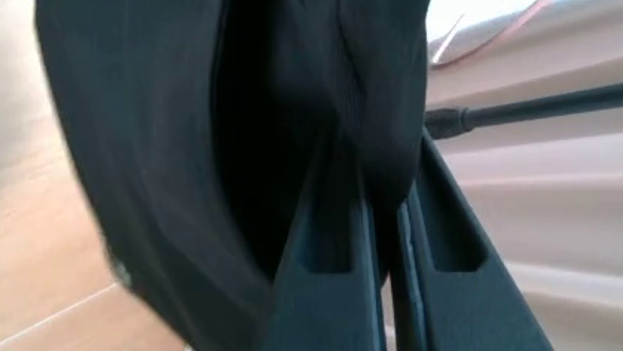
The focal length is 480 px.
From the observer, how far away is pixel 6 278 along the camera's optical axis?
1003 mm

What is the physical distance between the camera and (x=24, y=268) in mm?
1017

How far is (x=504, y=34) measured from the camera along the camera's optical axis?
648 millimetres

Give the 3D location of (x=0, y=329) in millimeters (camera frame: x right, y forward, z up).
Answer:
(-619, 999, -306)

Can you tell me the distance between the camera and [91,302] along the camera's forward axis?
3.537 ft

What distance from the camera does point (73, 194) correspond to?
1029 mm

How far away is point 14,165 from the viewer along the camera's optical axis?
97.5 centimetres

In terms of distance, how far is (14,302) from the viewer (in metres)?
1.01

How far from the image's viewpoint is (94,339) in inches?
42.66

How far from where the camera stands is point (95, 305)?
1.08 m
